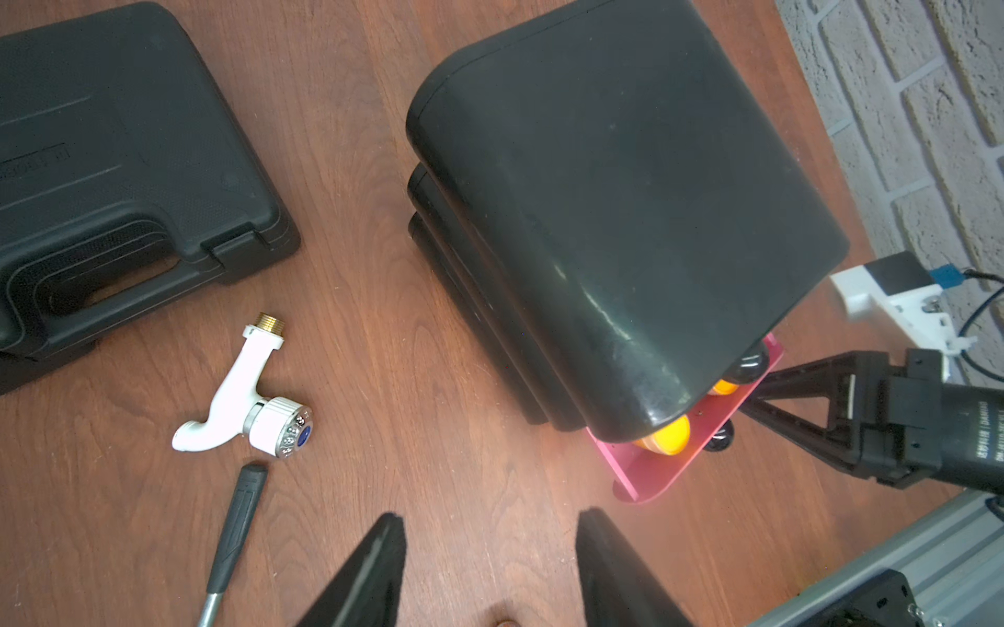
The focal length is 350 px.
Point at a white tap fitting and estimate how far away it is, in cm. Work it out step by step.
Pixel: (273, 421)
Edge pixels: (223, 381), (307, 438)
Size in pixels = sqrt((307 - 223)^2 + (438 - 381)^2) = 102 px
Actual size ≈ 7.4 cm
Distance = focal length * actual size / size in pixels = 350 * 7.4 / 102 = 25.4 cm
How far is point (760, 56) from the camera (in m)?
0.50
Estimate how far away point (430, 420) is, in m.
0.31
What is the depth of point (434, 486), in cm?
30.4
